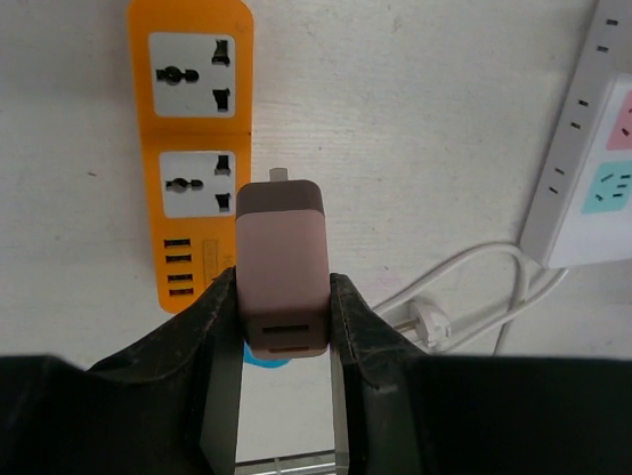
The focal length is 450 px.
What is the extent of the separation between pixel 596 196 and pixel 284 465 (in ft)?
1.037

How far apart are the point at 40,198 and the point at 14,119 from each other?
4.1cm

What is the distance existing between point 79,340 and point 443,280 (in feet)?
0.811

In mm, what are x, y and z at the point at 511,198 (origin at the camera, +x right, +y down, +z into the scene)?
(130, -26, 300)

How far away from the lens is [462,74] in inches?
9.64

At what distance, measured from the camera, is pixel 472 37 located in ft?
0.771

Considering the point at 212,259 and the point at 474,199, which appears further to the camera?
the point at 474,199

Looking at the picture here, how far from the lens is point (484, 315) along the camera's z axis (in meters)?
0.357

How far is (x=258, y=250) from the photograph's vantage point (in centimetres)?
12.6

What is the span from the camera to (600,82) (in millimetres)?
242

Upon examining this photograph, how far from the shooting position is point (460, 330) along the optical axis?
358mm

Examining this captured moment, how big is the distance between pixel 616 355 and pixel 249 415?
0.481 metres

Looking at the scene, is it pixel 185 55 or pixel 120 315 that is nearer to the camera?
pixel 185 55

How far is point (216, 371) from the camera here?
0.227 ft

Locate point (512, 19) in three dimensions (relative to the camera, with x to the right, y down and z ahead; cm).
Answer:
(10.4, -11.5, 23.5)

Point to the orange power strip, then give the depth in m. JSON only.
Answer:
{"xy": [192, 160], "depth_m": 0.202}

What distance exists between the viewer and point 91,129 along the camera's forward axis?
0.214 m

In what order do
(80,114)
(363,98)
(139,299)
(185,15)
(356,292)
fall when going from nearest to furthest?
(356,292) < (185,15) < (80,114) < (363,98) < (139,299)
